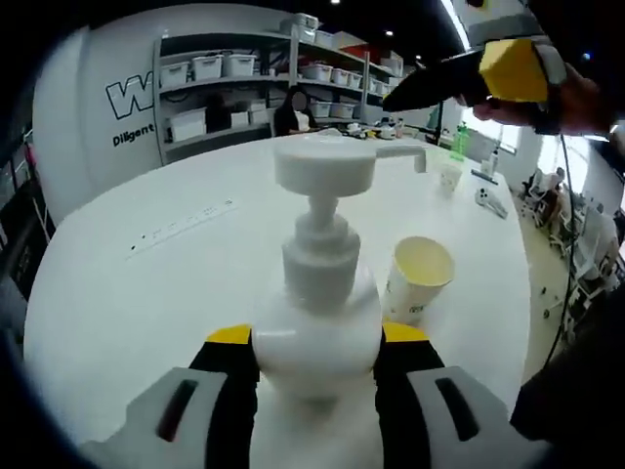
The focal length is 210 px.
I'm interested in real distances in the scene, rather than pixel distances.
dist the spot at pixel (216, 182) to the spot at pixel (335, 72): 3.04 meters
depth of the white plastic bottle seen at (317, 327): 0.08 meters
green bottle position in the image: (462, 140)
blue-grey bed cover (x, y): Not found
